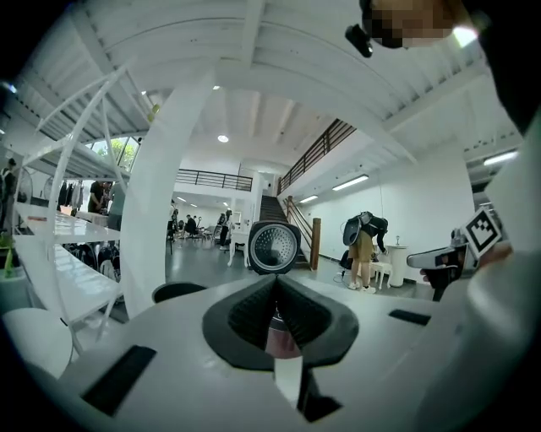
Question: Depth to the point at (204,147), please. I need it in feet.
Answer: ~17.9 feet

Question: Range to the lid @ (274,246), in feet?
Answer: ~2.0 feet

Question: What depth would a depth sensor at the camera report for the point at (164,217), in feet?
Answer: ~2.4 feet

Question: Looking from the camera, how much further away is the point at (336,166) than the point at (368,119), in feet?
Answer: ~4.6 feet

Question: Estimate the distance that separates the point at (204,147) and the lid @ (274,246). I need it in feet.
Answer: ~22.7 feet

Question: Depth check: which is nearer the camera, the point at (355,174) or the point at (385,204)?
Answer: the point at (385,204)

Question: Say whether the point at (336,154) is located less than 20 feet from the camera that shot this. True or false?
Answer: true

